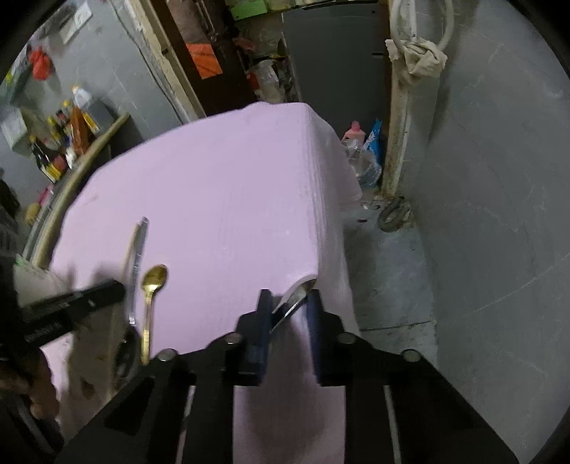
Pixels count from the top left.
### Can you estimate how far the knife at x=139, y=250 is from the spot at x=205, y=131?
A) 5.5 cm B) 16.9 cm C) 3.2 cm D) 9.7 cm
B

### Is the knife at x=139, y=250 more distant from the camera than 9 cm?
A) Yes B) No
A

### The silver utensil at x=292, y=303 closer than 30 cm to the lens?
A) No B) Yes
B

### distance camera the spot at x=271, y=58
A) 85.1 cm B) 119.4 cm C) 60.7 cm
B

### What distance separates the spot at x=177, y=201 from the camera?
A) 13.4 cm B) 19.4 cm C) 9.3 cm
B

### Estimate how far the spot at x=177, y=201 lies from the silver utensil at x=292, y=303 in the physical scene.
A) 26.1 cm B) 15.0 cm
B

